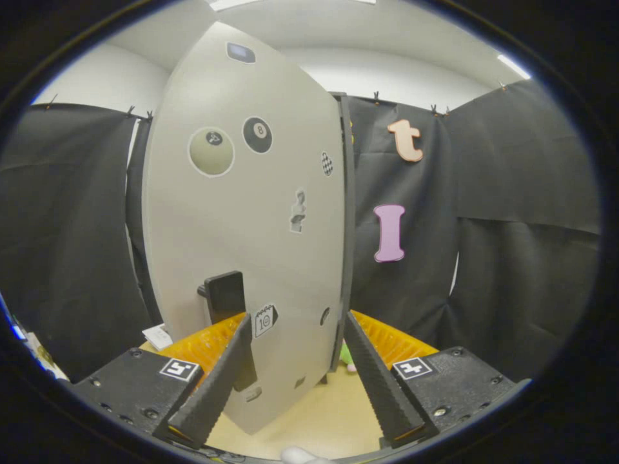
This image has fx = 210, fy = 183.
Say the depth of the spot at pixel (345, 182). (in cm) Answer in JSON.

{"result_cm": 41.0}

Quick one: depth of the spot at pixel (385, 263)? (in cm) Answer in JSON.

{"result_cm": 93.6}

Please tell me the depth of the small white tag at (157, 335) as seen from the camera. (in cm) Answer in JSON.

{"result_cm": 53.1}

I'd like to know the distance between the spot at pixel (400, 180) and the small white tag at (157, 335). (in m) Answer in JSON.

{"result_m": 1.308}

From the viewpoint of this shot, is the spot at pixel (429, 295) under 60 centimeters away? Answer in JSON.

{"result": false}

